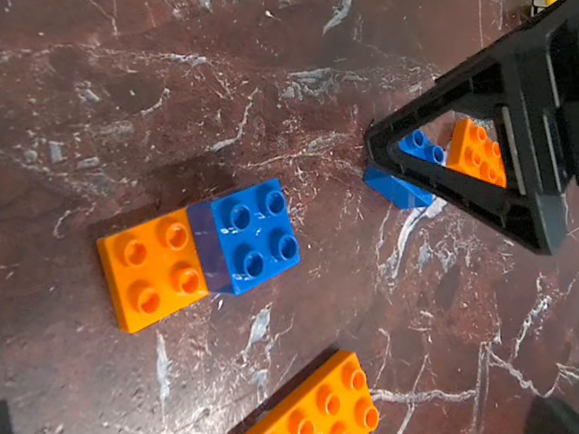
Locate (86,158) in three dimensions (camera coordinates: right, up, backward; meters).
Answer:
(-0.074, 0.020, -0.188)

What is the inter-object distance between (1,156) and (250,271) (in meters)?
0.09

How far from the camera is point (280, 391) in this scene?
23.6 centimetres

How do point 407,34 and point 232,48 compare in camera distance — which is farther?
point 407,34

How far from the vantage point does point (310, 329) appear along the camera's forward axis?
0.817ft

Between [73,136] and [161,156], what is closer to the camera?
[73,136]

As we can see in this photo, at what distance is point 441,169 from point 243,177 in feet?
0.27

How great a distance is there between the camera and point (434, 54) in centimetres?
32.3

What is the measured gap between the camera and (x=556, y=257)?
387 millimetres

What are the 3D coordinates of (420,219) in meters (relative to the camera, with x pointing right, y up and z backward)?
(0.072, 0.001, -0.302)

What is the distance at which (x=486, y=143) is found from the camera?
33.0 centimetres

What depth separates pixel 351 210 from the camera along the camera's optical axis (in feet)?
0.89

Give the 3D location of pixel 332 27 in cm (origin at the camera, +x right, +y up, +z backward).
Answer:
(2.3, 9.4, -27.0)

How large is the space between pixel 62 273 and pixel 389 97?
7.51 inches

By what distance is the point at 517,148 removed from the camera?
0.17m

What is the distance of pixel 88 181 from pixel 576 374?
348mm

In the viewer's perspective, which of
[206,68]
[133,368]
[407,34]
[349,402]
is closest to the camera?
[133,368]

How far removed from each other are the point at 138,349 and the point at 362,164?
140 millimetres

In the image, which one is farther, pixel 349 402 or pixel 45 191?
pixel 349 402

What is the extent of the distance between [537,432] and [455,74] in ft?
0.38

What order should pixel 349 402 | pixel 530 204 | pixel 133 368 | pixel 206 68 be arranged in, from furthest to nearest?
pixel 349 402
pixel 206 68
pixel 133 368
pixel 530 204

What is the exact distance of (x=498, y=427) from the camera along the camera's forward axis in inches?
12.94

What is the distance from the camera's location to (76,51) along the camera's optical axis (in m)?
0.19
